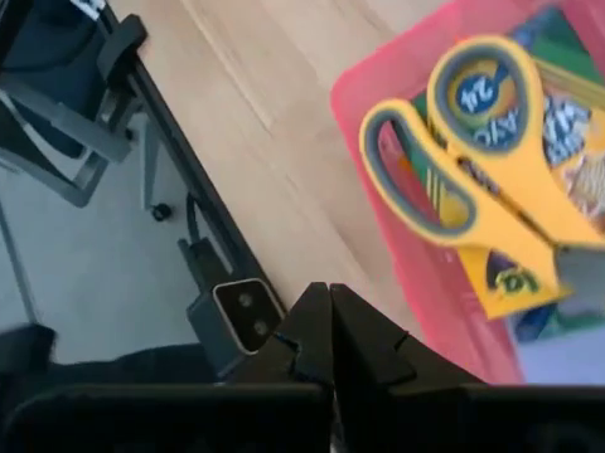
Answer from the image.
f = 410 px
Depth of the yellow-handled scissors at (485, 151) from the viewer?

15.7 cm.

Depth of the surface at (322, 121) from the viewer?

24.6 cm.

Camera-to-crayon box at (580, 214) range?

14.5 cm.

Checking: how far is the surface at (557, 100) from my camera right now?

15.0 cm.

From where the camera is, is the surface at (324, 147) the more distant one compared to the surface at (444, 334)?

Yes.

